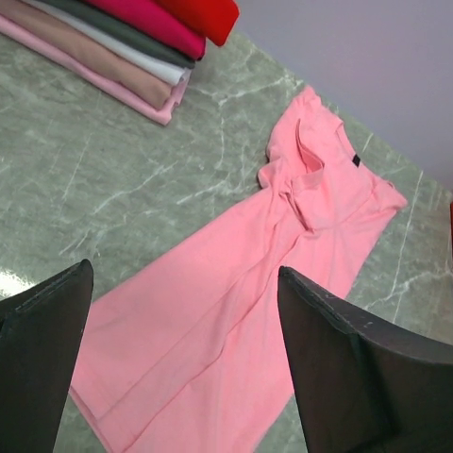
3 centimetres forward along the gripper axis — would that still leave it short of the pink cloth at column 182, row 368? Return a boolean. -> true
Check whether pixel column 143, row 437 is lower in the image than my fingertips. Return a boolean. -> true
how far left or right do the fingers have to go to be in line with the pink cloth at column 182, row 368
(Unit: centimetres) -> 1.2 centimetres left
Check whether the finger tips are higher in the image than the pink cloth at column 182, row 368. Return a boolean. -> true
